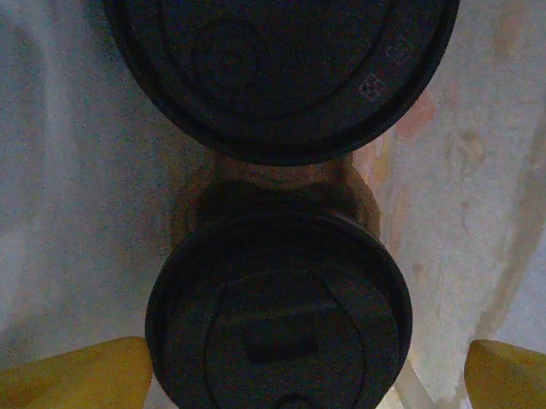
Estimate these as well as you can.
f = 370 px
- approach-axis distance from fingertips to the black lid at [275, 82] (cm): 2.4
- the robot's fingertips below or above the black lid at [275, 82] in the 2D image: below
